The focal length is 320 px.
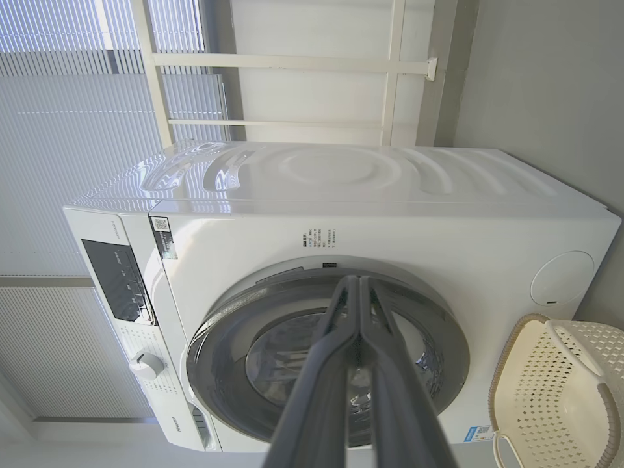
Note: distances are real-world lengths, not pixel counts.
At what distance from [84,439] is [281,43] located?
261.2 centimetres

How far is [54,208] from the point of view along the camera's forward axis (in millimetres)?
1476

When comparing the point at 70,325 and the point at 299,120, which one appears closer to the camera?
the point at 299,120

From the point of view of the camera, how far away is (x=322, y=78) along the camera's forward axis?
3.544 ft

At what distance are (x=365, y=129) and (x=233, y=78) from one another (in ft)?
1.579

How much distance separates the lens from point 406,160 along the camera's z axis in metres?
0.614

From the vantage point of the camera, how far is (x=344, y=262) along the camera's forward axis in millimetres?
456

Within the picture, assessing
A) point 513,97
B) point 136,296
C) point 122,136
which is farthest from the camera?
point 122,136

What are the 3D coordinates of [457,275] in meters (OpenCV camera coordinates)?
(0.217, 0.062, 0.455)

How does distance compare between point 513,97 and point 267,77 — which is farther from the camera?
point 267,77

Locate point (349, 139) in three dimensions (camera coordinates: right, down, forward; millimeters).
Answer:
(138, -345, 1156)

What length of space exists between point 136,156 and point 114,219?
1.022 meters

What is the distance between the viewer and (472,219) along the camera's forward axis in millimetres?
409

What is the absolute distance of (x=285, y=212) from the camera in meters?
0.431

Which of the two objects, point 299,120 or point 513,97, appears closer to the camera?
point 513,97

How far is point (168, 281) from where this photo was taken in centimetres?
48.5

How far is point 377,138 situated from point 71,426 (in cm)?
266.9

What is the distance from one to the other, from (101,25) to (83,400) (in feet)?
6.962

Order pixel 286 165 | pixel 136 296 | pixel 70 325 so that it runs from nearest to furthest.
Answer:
pixel 136 296 → pixel 286 165 → pixel 70 325

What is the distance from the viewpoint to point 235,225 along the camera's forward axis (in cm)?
43.3

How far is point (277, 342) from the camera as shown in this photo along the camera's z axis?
1.739 ft

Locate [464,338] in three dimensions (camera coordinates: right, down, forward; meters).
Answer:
(0.231, 0.160, 0.461)

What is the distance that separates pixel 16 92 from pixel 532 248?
1.752m
